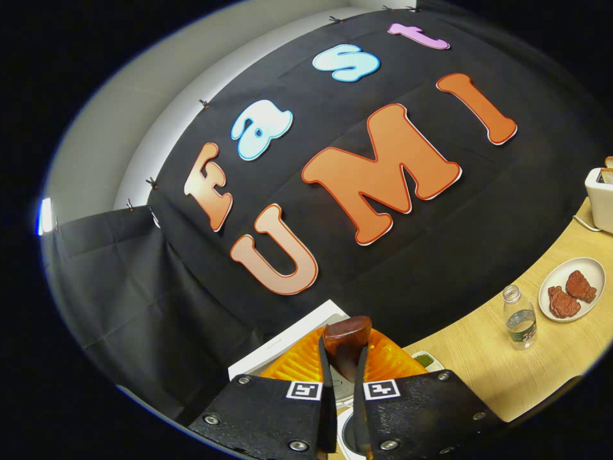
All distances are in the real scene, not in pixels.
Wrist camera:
Calculate the distance from pixel (372, 192) to pixel (437, 201). A rough figure will do. Answer: roughly 0.18 m
what is distance of pixel (372, 192) to the camera
A rough figure will do. Answer: 0.52 m from the camera.
What depth would a depth sensor at the camera report for pixel (360, 90)? A rough figure will do. Answer: Somewhere near 0.47 m.
For pixel (284, 175) and pixel (437, 201), whose distance to the camera is larger? Answer: Pixel (284, 175) lies farther out.
Estimate the true distance between pixel (378, 253) and pixel (486, 222). A rough figure will do. Answer: Just about 0.35 m.
Give the 3D distance separating pixel (395, 156) and pixel (284, 175). A rough figure will do. Answer: Just about 0.33 m.
